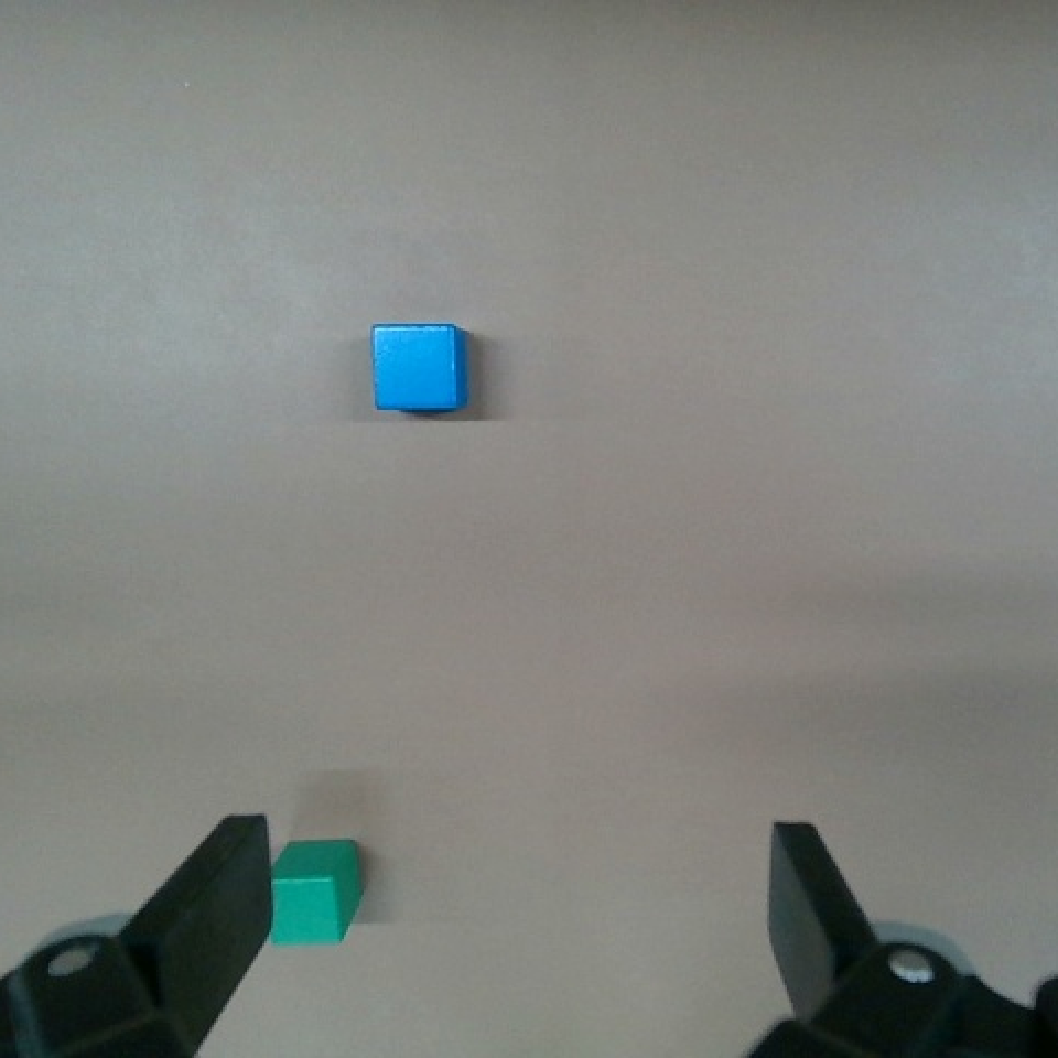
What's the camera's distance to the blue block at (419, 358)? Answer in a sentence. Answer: The distance from the camera to the blue block at (419, 358) is 50.8 centimetres.
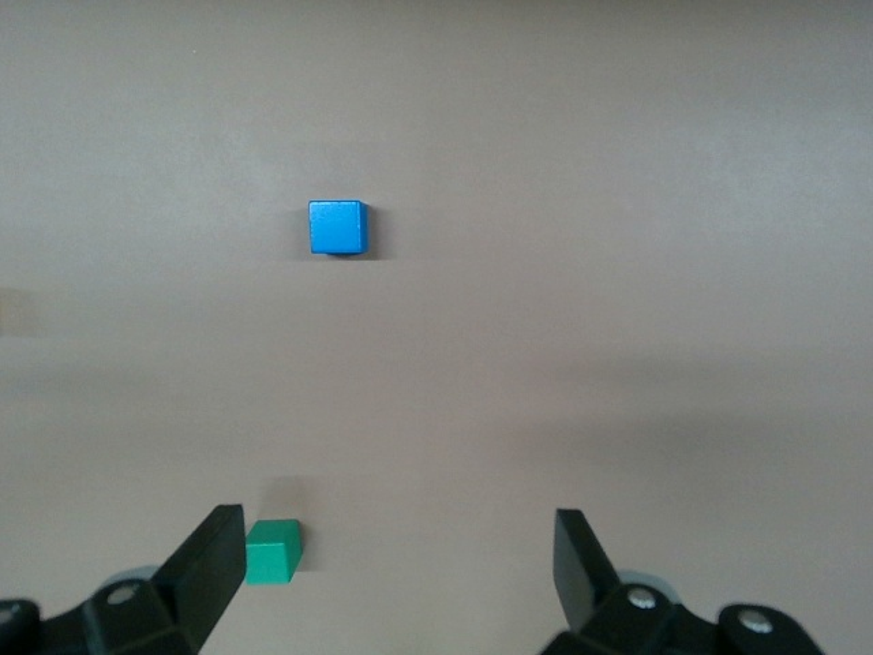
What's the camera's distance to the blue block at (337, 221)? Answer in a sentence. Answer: The distance from the camera to the blue block at (337, 221) is 50.8 centimetres.
